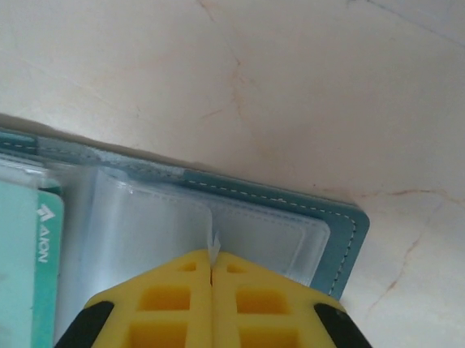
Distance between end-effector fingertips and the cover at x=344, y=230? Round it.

~4 centimetres.

